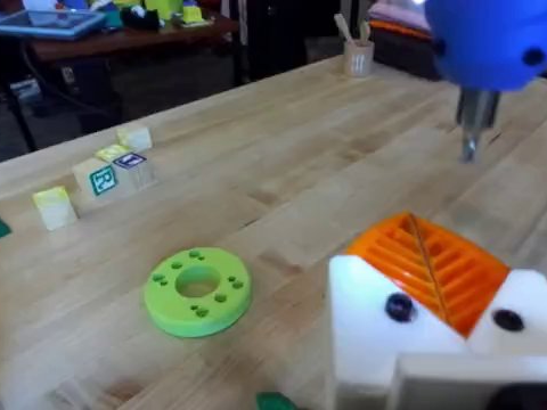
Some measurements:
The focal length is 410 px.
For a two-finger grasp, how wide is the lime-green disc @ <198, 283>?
Around 3.5 inches across.
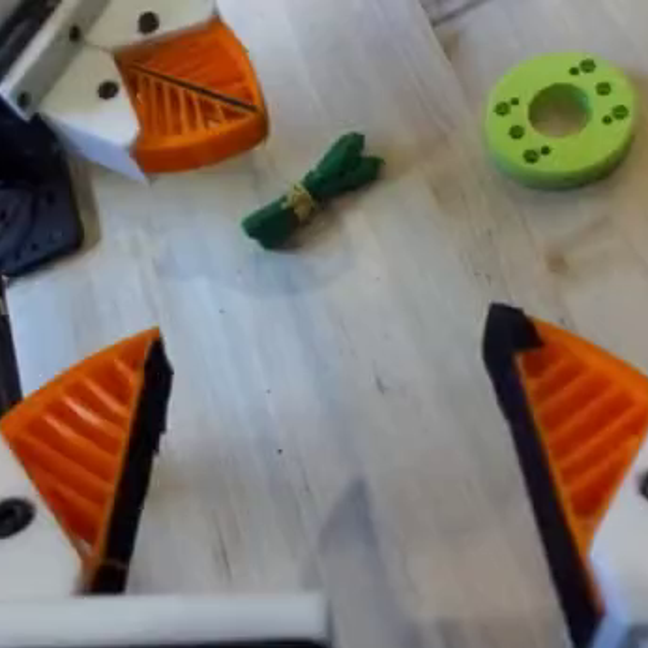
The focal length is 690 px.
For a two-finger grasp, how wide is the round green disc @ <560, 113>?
Around 3.5 inches across.
